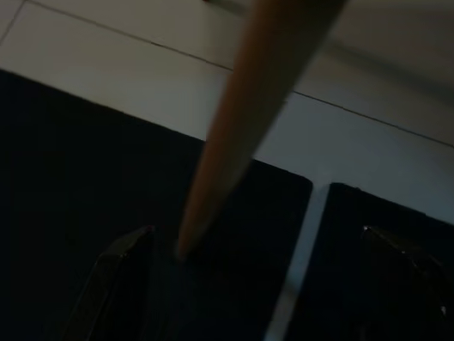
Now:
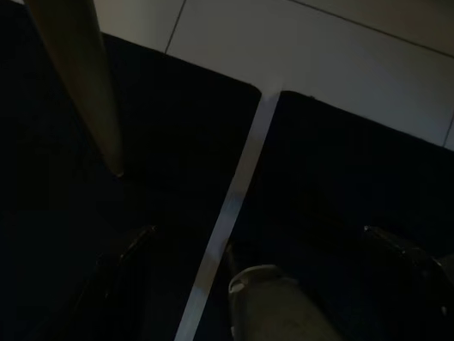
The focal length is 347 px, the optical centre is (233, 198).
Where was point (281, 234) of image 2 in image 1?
[337, 321]
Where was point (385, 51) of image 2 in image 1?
[419, 148]
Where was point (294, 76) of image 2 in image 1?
[342, 169]
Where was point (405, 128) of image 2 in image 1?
[443, 217]
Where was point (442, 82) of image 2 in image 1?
out of view
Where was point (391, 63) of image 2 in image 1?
[425, 158]
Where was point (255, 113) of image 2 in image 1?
[308, 203]
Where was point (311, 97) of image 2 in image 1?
[358, 188]
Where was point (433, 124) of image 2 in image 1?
out of view
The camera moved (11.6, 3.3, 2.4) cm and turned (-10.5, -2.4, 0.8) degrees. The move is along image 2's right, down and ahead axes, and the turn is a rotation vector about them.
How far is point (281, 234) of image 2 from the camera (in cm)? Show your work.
In image 1: (337, 321)
Lens distortion: small
Without the rotation = (337, 321) rotated by (10.5, 2.4, -0.8) degrees = (349, 253)
Parallax in x = 349 - 281 = 68 px
Pixels from centre = 349 - 233 = 116 px
Depth = (focal length * move right - pixels from centre * move ahead) / parallax = (347 * 11.6 - 116 * 2.4) / 68 = (4025.2 - 278.4) / 68 = 3746.8 / 68 = 55.1 cm
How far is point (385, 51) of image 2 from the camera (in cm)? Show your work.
In image 1: (419, 148)
Lens distortion: small
Without the rotation = (419, 148) rotated by (10.5, 2.4, -0.8) degrees = (446, 75)
Parallax in x = 446 - 385 = 61 px
Pixels from centre = 446 - 233 = 213 px
Depth = (focal length * move right - pixels from centre * move ahead) / parallax = (347 * 11.6 - 213 * 2.4) / 61 = (4025.2 - 511.2) / 61 = 3514 / 61 = 57.6 cm
